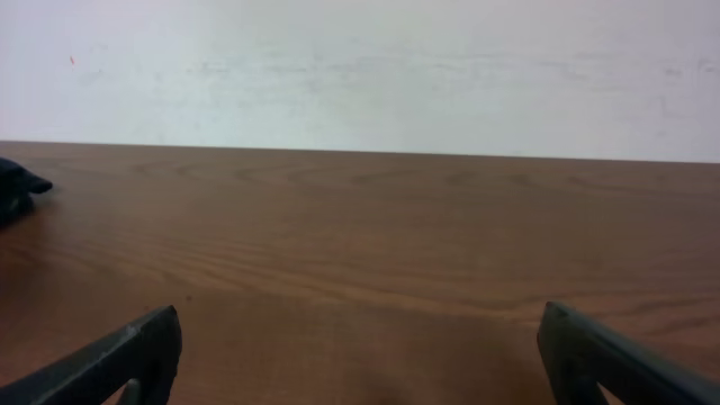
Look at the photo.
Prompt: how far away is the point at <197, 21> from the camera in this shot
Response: 57 cm.

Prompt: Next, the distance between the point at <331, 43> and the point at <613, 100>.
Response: 40 cm.

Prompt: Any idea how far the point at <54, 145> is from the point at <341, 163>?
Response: 62 cm.

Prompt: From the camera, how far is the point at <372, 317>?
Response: 31 cm.

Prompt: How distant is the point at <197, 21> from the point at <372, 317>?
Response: 53 cm.

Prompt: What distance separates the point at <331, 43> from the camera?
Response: 54 cm.

